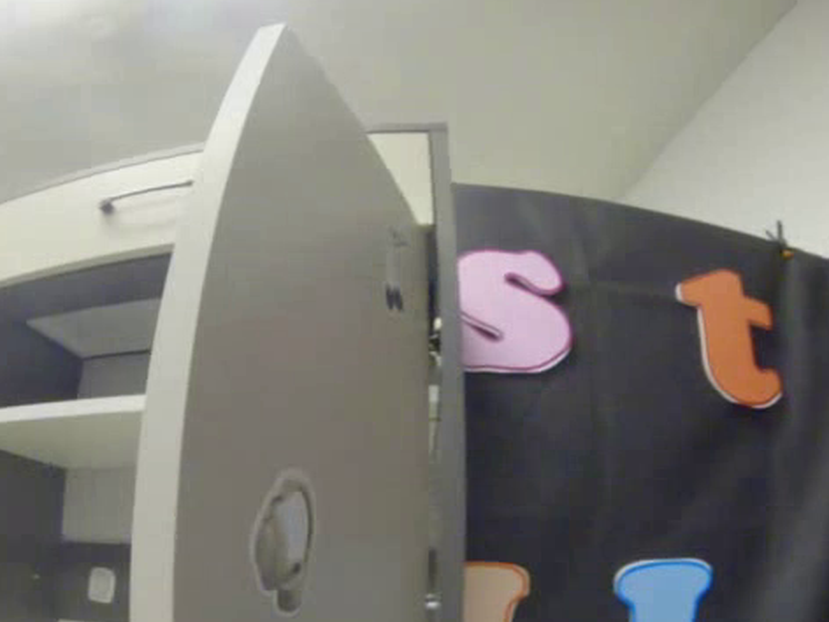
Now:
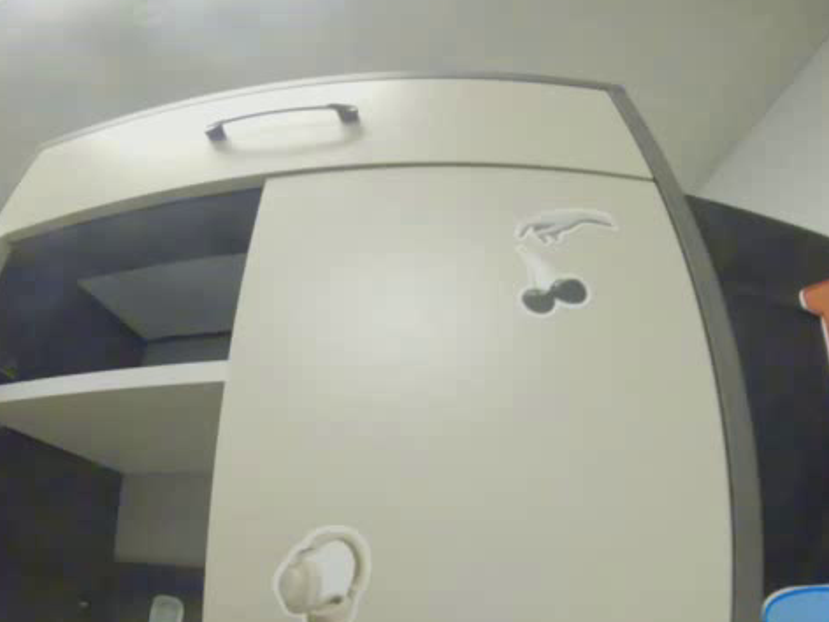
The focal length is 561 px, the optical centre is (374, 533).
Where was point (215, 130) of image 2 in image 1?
[106, 206]
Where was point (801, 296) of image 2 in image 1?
[678, 289]
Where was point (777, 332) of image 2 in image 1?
[647, 325]
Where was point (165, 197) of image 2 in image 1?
[75, 266]
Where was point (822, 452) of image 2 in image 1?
[687, 436]
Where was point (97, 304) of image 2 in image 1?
[40, 336]
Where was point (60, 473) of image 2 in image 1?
[14, 474]
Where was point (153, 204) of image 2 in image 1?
[65, 272]
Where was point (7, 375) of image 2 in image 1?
out of view
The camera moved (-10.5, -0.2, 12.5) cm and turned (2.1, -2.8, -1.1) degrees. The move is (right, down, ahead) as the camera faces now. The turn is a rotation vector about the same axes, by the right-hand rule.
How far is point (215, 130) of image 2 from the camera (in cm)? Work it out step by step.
In image 1: (106, 206)
Lens distortion: too large to triangulate
Estimated depth: about 29.8 cm
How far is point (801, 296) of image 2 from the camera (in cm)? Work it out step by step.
In image 1: (678, 289)
Lens distortion: too large to triangulate
Estimated depth: about 59.8 cm
